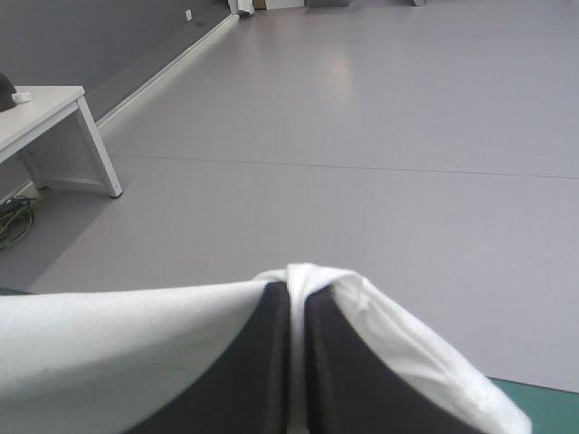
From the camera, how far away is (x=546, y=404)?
51.0 cm

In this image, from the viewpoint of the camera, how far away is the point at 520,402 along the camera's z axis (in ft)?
1.69

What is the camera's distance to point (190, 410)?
0.07m

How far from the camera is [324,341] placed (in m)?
0.09

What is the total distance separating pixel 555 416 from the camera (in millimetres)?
499

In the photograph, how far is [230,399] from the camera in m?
0.07

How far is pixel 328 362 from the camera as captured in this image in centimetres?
8.0

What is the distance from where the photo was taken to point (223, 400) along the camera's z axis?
0.07 meters
